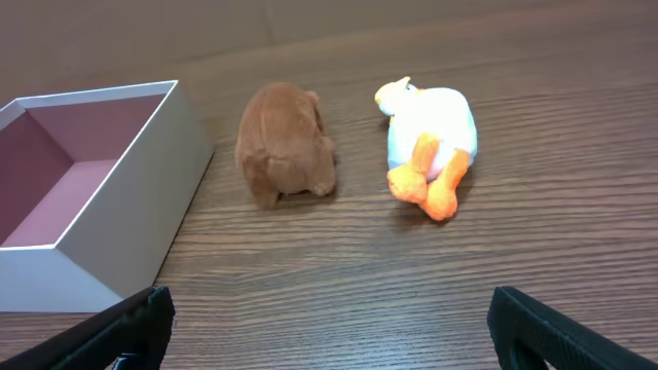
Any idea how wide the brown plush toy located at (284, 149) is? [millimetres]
77 millimetres
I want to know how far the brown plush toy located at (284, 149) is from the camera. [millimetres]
269 millimetres
